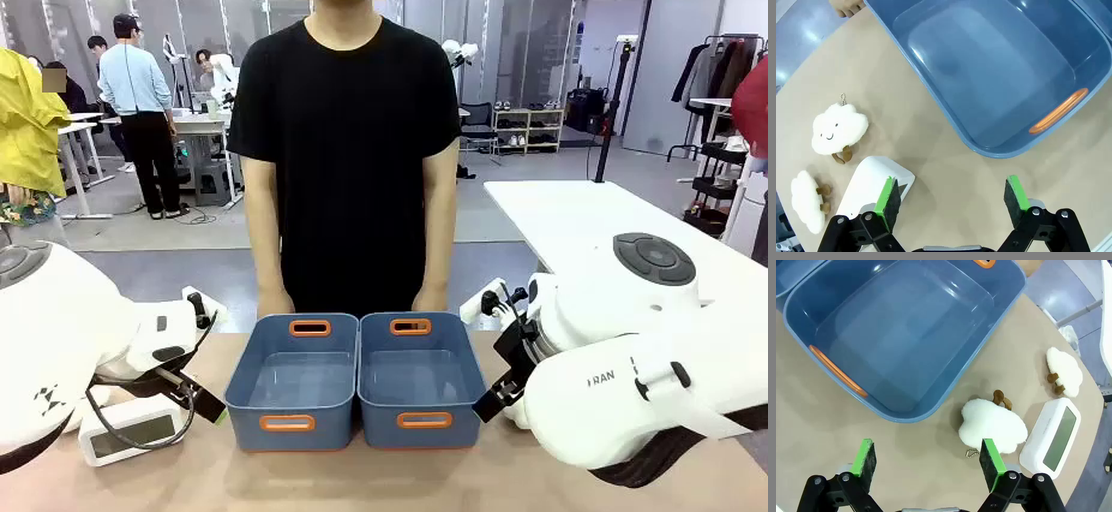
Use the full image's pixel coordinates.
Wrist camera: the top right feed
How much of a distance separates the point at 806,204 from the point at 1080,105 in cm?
38.1

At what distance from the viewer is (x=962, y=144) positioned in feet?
0.800

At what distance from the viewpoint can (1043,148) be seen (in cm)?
22.7

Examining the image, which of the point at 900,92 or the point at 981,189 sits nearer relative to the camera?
the point at 981,189

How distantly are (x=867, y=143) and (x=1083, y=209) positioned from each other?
33.6cm

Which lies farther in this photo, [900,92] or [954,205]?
[900,92]

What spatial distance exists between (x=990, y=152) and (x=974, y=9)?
0.797 ft

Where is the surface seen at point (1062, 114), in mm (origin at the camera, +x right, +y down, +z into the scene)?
(110, -13, 153)

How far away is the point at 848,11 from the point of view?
325 millimetres

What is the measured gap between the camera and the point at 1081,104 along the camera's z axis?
137mm

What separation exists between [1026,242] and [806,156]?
35.7cm

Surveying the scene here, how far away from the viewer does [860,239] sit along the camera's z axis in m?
0.086

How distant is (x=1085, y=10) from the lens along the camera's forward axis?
0.142 metres

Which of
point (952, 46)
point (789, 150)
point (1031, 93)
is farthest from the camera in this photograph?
point (789, 150)

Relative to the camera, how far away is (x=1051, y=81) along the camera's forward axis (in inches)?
9.06

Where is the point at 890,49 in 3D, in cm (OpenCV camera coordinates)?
(-8.5, -12.8, 28.1)

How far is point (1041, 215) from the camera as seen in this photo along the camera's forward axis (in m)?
0.088
